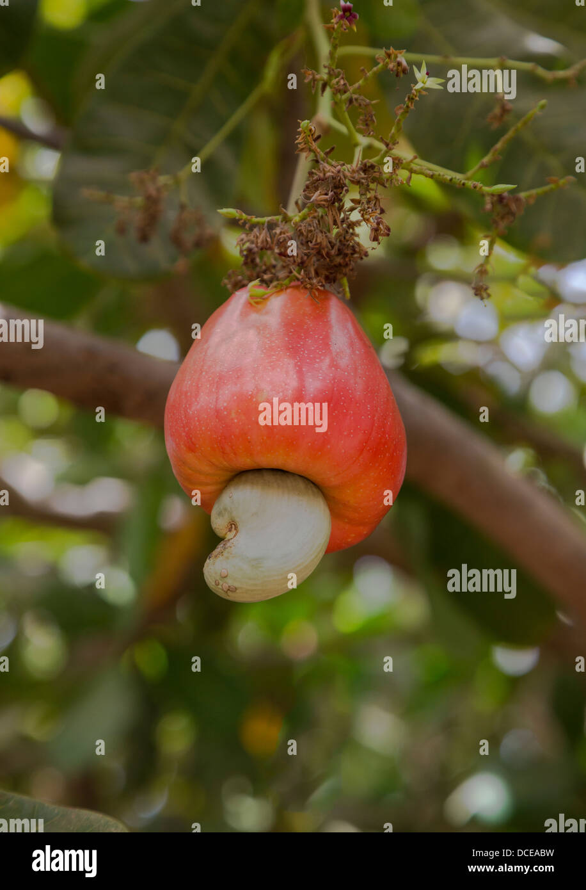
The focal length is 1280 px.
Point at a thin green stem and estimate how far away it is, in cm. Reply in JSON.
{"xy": [505, 139], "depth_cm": 34.7}
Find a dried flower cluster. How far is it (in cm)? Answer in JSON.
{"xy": [323, 196], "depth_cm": 32.4}
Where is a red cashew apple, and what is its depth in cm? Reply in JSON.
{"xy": [285, 436], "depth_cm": 31.5}
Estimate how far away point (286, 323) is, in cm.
33.3
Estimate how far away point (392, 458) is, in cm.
33.6
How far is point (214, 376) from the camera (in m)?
0.323
